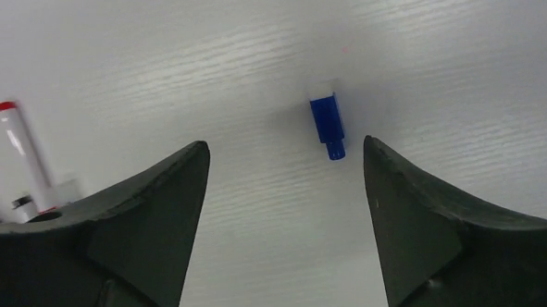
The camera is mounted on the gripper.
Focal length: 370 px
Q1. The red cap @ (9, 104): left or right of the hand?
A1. left

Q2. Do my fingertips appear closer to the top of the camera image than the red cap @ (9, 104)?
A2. no

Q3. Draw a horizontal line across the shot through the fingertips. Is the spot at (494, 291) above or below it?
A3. below

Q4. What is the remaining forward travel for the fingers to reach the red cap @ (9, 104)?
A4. 0.059 metres

